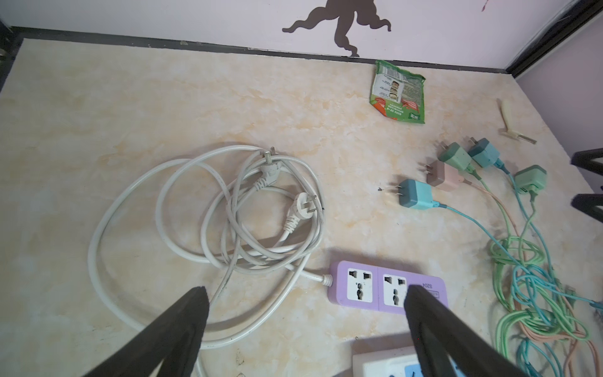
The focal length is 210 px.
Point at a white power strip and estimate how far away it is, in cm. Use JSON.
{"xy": [392, 363], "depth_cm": 24.2}
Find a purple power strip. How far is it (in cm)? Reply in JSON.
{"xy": [367, 287], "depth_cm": 26.6}
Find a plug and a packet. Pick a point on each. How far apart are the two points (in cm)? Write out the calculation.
Plug: pixel (413, 191), depth: about 34.6 cm
Packet: pixel (396, 93), depth: about 46.1 cm
Gap across the image: about 19.6 cm
Depth gap = 46.1 - 34.6 = 11.5 cm
Straight-line distance = sqrt(gap across the image^2 + depth gap^2) = sqrt(19.6^2 + 11.5^2) = 22.7 cm
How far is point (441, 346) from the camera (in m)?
0.072
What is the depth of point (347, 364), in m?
0.256
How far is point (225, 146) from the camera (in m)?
0.302
